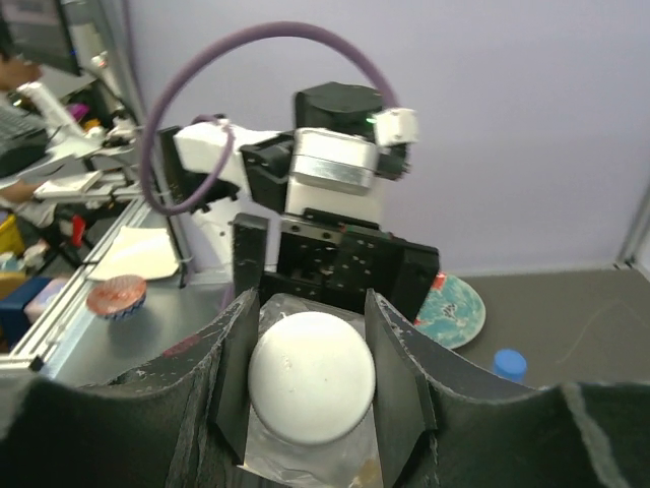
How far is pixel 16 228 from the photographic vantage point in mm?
2494

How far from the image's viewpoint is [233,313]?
118 millimetres

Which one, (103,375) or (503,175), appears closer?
(103,375)

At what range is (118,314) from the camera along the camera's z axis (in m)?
0.801

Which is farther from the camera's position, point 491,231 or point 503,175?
point 491,231

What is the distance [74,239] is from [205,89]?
52.5 cm

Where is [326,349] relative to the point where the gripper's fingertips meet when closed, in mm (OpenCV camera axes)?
(4, 12, -22)

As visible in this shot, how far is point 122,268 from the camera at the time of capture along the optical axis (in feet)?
3.148

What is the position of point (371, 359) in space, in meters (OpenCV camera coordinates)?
(0.015, 0.036, 0.128)

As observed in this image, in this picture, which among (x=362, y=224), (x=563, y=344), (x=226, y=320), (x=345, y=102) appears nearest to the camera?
(x=226, y=320)

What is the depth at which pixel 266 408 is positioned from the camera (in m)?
0.120

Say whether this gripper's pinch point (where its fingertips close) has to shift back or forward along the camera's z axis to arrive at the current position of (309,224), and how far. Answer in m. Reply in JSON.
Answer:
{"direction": "forward", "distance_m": 0.094}

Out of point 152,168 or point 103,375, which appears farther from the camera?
point 152,168

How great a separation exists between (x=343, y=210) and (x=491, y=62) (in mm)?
601

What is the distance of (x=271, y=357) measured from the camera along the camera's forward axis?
0.126 metres

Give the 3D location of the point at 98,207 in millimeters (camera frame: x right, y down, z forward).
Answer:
(-757, -131, 1318)

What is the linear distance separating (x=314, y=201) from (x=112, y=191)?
127.5cm

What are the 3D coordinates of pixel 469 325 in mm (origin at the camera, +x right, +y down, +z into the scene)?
(267, 145, 733)

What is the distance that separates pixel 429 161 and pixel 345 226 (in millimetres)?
604

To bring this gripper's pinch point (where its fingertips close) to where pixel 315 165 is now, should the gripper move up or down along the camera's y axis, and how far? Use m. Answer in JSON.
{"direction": "up", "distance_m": 0.062}

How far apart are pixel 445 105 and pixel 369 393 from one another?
0.707m

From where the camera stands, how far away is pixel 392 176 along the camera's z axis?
21.3cm

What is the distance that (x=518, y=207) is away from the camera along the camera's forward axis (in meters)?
0.849

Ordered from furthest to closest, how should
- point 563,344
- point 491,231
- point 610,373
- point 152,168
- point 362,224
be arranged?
point 491,231, point 152,168, point 563,344, point 610,373, point 362,224

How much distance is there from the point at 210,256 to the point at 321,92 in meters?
0.709

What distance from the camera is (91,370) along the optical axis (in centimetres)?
73.5

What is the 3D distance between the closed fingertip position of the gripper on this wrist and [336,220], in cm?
10.2
